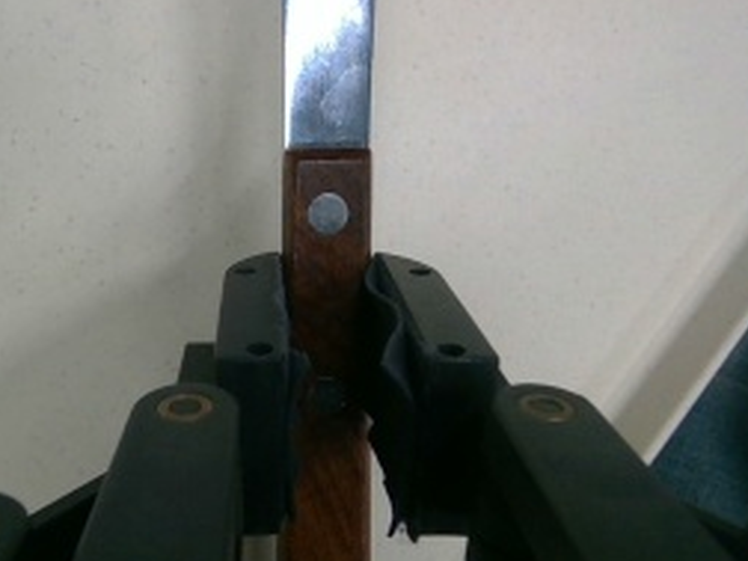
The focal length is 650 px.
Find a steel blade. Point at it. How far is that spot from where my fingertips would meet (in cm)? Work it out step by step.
Where the fingertips would meet: at (339, 353), depth ≈ 11.2 cm
Steel blade: at (330, 66), depth ≈ 9.3 cm
Ahead = object depth − fingertip depth = 9.3 − 11.2 = -1.9 cm
Right of the fingertips ≈ -0.3 cm
Down from the fingertips ≈ -4.2 cm
Straight-line distance = √(ahead² + right² + down²) = √((-1.9)² + (-0.3)² + (-4.2)²) = 4.6 cm
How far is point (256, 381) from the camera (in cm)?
7.9
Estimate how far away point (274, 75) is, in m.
0.120
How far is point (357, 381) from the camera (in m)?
0.101
